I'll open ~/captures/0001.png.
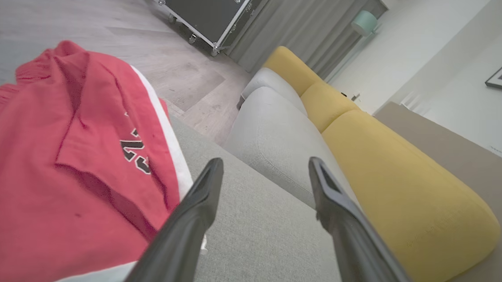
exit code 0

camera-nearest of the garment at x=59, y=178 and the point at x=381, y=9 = The garment at x=59, y=178.
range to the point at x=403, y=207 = 0.75 m.
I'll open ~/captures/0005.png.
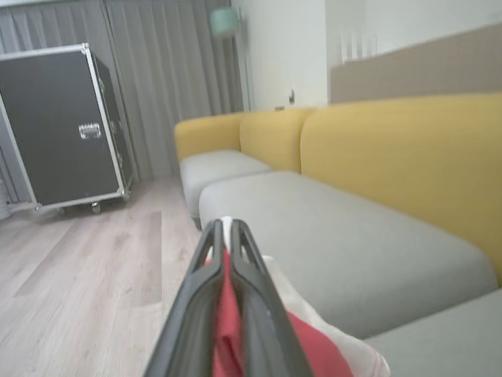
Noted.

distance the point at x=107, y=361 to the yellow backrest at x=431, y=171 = 1.16 m.
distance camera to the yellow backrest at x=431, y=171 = 0.86 m.
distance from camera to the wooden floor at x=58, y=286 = 1.25 m.
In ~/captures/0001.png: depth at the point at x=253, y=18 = 3.19 m.
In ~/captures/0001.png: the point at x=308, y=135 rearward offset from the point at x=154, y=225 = 0.92 m.
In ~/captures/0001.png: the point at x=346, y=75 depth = 2.82 m.
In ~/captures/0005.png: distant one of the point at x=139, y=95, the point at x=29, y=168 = The point at x=139, y=95.
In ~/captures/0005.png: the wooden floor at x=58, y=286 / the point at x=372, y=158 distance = 1.52 m.
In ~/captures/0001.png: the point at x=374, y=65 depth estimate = 2.33 m.
